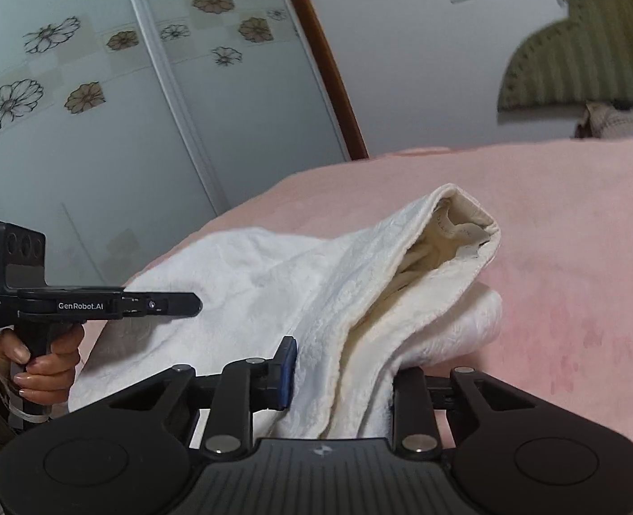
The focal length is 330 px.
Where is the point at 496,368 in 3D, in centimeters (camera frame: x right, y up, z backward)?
(12.5, -7.6, -20.1)

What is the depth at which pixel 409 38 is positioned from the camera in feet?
3.951

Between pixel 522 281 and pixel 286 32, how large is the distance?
1.574 m

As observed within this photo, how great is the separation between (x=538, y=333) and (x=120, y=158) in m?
1.082

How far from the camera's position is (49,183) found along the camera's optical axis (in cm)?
71.8

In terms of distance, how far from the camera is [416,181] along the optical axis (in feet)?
1.873

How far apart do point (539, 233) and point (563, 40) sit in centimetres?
109.4

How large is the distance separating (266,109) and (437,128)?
0.751m

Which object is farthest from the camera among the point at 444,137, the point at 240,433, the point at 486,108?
the point at 444,137

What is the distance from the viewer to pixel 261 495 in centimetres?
4.4

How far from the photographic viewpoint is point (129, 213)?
91.6 cm

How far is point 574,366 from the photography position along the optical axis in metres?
0.169

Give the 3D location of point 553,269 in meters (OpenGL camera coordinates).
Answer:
(0.217, -0.010, -0.255)

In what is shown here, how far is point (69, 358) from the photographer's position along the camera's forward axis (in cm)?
20.7

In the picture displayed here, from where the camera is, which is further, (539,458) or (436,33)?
(436,33)

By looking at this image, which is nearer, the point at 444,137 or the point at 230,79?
the point at 230,79

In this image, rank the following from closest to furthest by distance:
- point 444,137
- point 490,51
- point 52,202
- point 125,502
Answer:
point 125,502, point 52,202, point 490,51, point 444,137

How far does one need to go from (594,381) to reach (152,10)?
4.753 feet

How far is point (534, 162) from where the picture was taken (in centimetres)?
46.7

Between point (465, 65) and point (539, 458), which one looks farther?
point (465, 65)

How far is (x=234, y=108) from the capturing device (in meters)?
1.184

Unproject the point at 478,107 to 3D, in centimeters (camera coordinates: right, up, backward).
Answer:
(66.8, 62.7, -119.1)

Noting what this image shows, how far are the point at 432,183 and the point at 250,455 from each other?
21.69 inches
